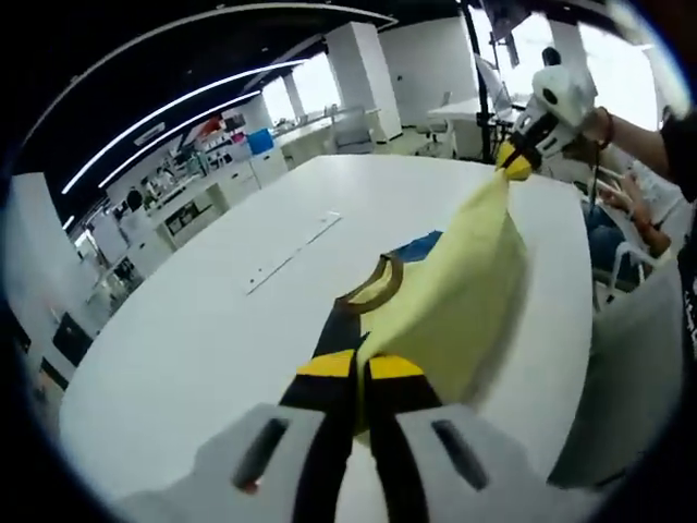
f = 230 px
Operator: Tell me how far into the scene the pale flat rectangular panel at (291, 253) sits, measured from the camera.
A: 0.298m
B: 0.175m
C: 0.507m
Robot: C
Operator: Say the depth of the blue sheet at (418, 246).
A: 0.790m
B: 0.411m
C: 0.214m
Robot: B
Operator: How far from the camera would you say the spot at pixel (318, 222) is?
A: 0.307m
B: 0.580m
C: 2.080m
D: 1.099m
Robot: B
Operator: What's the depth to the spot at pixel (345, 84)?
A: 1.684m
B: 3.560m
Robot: B
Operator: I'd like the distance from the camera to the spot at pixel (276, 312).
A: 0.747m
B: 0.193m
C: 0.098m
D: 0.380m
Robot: D
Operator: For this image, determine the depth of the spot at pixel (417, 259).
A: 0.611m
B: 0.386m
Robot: B
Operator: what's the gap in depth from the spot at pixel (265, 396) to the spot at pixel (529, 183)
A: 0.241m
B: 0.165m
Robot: A
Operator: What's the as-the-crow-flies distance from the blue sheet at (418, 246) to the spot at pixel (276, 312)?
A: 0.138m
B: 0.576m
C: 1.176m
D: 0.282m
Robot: D
